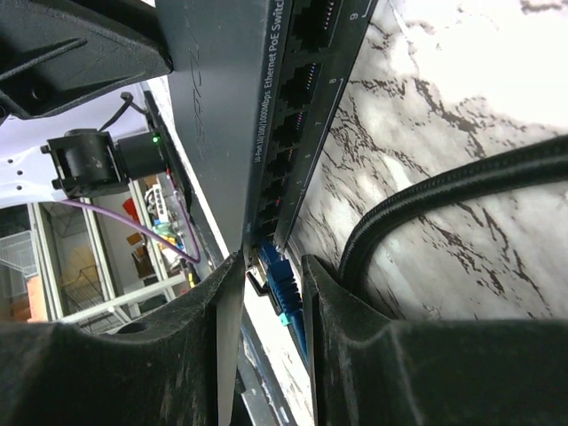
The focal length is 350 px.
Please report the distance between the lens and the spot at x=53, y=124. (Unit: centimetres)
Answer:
Approximately 44.7 centimetres.
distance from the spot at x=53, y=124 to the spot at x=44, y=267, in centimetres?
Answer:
Approximately 210.9 centimetres.
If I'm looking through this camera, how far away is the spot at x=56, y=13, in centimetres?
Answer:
Approximately 13.6 centimetres.
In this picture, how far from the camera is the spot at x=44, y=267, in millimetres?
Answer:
Approximately 2129 millimetres.
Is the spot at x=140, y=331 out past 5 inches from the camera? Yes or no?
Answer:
No.
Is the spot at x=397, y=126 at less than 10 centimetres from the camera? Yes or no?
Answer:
Yes.
